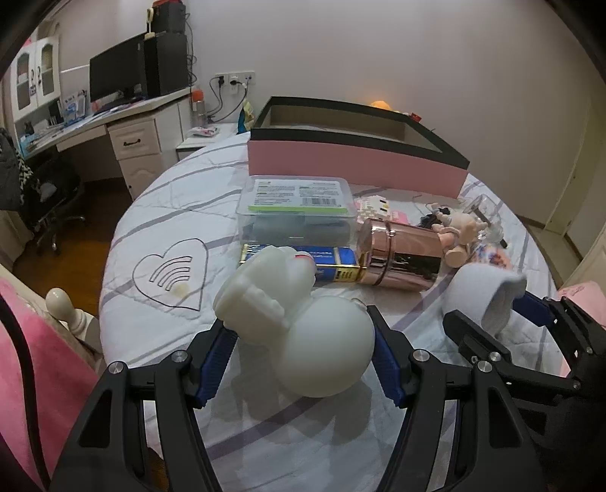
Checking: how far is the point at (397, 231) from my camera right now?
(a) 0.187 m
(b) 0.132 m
(b) 0.132 m
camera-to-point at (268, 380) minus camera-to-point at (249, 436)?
0.022 m
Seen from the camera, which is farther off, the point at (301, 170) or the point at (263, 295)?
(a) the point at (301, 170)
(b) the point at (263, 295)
(a) the point at (301, 170)
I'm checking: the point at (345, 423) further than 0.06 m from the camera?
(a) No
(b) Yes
(b) Yes
